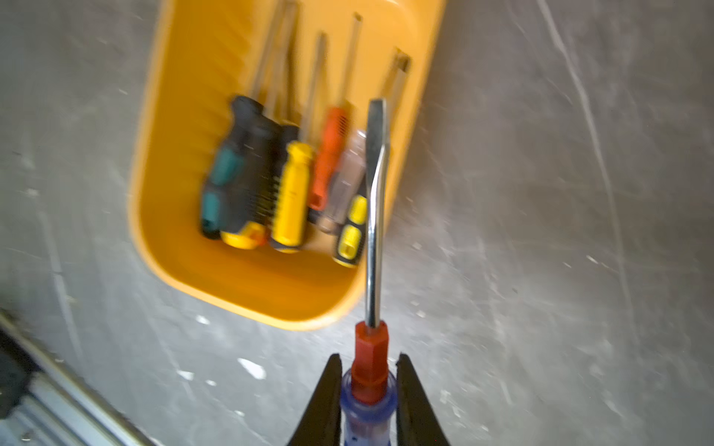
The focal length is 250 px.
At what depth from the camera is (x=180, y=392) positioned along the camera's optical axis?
24.0 centimetres

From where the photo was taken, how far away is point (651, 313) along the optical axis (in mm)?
182

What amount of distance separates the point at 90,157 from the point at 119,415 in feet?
0.80

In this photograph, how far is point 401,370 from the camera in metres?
0.08

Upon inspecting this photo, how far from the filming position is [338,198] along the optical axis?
19.0cm

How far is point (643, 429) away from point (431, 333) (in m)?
0.17

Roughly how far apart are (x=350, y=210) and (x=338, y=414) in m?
0.13

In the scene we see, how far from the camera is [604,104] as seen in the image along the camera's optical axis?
181 mm

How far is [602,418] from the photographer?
0.19m

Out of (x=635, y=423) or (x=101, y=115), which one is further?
(x=101, y=115)

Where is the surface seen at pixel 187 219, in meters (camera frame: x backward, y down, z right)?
(-0.190, -0.003, -0.130)

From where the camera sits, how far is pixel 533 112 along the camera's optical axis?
0.615 feet

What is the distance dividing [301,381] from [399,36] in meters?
0.28

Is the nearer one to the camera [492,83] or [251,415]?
[492,83]

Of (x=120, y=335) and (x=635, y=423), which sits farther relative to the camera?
(x=120, y=335)

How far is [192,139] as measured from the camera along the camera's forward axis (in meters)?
0.19

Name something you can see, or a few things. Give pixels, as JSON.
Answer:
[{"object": "storage box", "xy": [247, 285]}, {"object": "screwdriver", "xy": [372, 270]}]

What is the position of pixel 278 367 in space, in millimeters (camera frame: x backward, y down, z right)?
(-224, 120, -72)
